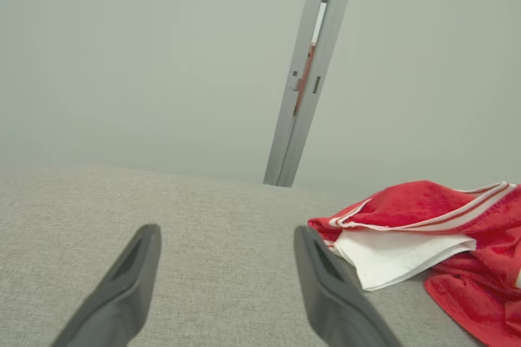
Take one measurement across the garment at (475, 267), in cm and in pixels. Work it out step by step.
Physical size ≈ 12.8 cm
Opposite edges: (451, 316), (517, 185)
Size in pixels = sqrt((517 - 451)^2 + (316 - 185)^2) = 147 px
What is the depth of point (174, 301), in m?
0.264
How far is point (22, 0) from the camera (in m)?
0.622
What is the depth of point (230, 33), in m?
0.662
